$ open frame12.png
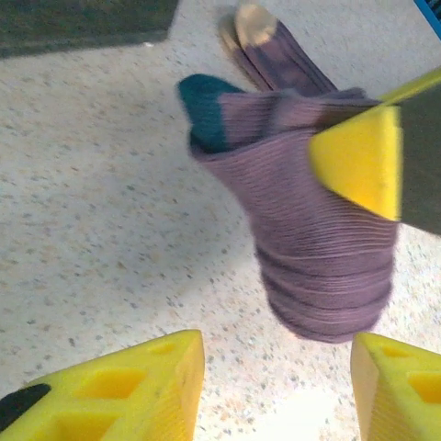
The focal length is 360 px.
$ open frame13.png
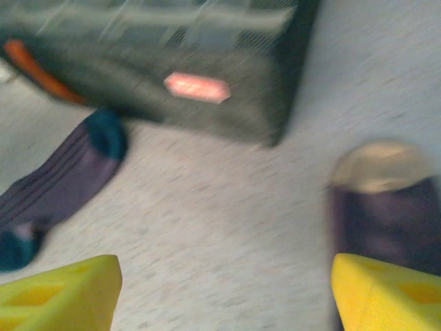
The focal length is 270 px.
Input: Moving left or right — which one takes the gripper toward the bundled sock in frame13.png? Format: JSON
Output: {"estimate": "left"}
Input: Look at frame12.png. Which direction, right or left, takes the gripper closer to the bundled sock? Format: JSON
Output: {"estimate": "right"}
